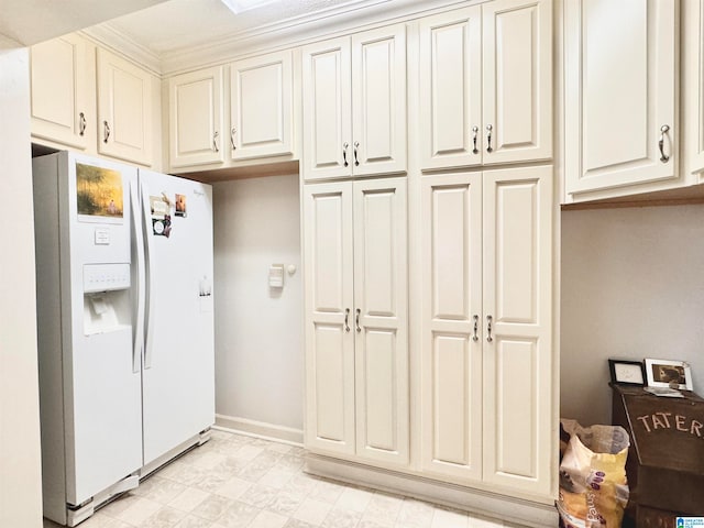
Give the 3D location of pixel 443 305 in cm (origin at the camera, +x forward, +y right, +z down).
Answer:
(176, 47, 21)

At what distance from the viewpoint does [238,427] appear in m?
2.63

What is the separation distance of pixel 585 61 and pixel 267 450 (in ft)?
9.31

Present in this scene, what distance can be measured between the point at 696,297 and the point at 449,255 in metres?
1.26

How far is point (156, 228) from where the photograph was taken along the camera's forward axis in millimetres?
2014

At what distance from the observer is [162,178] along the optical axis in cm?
206

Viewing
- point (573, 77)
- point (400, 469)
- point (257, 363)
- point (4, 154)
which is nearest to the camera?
point (4, 154)

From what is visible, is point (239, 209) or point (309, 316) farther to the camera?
point (239, 209)

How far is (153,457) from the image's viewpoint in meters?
1.99

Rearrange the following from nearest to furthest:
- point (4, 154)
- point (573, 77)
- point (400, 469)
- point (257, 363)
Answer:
point (4, 154)
point (573, 77)
point (400, 469)
point (257, 363)

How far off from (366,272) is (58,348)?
156 centimetres

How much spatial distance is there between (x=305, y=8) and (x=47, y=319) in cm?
209

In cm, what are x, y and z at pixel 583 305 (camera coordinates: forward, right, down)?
(191, 130, 23)

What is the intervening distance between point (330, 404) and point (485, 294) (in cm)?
107

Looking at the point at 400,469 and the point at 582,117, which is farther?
the point at 400,469

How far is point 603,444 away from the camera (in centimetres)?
172

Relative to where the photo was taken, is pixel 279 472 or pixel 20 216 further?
pixel 279 472

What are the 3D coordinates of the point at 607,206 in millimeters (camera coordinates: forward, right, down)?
(1825, 1370, -309)

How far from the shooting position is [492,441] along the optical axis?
1.70 m

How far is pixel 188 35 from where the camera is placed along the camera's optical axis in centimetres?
211

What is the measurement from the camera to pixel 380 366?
1878 millimetres

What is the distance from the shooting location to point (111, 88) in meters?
2.03

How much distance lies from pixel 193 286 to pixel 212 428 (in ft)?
4.06
